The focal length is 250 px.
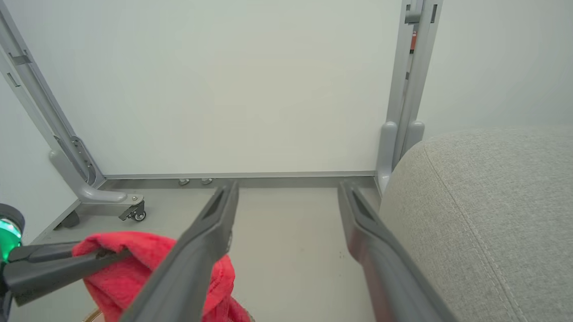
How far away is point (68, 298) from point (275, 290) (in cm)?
49.0

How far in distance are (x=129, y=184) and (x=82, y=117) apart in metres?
0.283

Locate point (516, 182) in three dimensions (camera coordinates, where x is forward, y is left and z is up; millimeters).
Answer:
(257, -240, -22)

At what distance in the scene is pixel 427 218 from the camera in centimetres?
29.2

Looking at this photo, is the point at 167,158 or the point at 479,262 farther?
the point at 167,158

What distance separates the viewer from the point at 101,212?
77.2 cm

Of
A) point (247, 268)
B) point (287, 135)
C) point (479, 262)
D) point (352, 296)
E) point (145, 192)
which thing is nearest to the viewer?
point (479, 262)

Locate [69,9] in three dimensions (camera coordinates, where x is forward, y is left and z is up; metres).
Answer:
(0.542, 0.504, 0.352)

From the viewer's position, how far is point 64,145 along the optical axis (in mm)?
693

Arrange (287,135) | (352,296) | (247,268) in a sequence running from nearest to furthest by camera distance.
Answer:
(352,296), (247,268), (287,135)

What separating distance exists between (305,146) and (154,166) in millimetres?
487

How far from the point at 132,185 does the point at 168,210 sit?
0.772 feet

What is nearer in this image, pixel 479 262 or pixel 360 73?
pixel 479 262

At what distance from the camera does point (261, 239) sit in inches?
25.14

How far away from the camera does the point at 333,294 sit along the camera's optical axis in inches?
19.94

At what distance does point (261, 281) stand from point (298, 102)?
432 millimetres

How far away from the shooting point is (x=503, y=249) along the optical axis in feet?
0.694

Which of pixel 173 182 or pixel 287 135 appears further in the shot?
pixel 173 182

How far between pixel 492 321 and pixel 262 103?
0.571 metres

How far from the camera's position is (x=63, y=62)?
61.1 centimetres

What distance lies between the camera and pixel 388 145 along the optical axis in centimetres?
65.7

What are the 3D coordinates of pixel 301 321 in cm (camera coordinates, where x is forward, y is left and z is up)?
(46.7, -3.0, -30.8)

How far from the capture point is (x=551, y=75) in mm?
535
